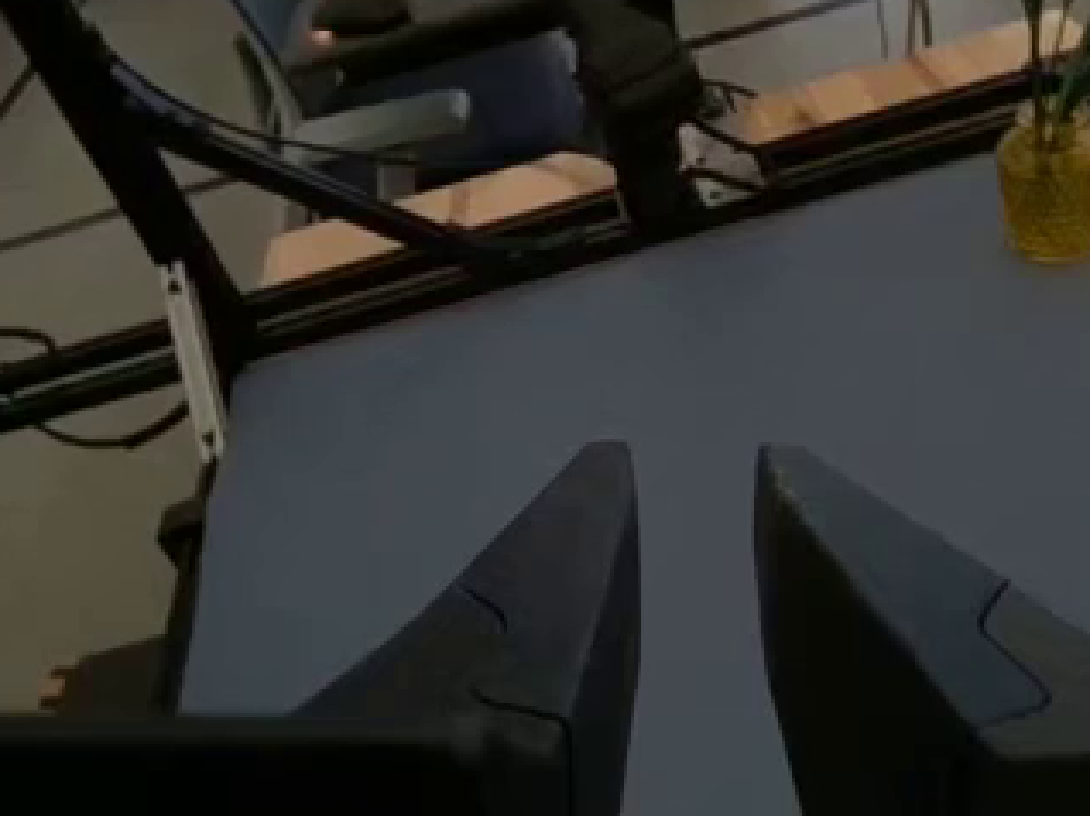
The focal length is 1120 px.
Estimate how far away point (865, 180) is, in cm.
88.5
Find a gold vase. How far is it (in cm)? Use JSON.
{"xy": [1054, 156], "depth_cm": 72.2}
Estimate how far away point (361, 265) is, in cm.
94.6
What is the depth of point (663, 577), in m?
0.638
